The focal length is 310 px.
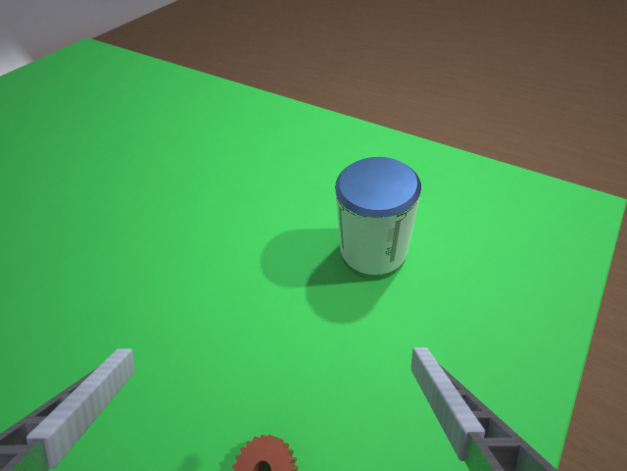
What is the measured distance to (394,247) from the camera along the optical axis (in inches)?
11.23

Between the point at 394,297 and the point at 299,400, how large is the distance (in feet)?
0.44

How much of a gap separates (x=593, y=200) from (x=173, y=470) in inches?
20.12

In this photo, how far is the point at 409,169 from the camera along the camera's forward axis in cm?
26.9

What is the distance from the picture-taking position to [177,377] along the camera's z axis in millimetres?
294

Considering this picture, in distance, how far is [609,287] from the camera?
112.7cm

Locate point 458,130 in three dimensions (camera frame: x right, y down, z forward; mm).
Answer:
(837, -610, 1773)

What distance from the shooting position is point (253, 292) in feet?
1.11

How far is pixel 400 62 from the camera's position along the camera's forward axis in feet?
7.67

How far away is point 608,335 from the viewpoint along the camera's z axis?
1.03 m

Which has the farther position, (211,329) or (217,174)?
(217,174)

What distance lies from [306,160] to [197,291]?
24.5 cm

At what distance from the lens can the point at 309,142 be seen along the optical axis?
49.1 cm

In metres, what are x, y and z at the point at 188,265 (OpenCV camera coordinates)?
(-0.152, 0.036, 0.372)

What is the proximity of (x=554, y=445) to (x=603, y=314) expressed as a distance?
1.20 metres

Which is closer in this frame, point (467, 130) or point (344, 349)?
point (344, 349)

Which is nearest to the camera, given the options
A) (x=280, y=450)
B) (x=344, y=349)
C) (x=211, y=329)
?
(x=280, y=450)
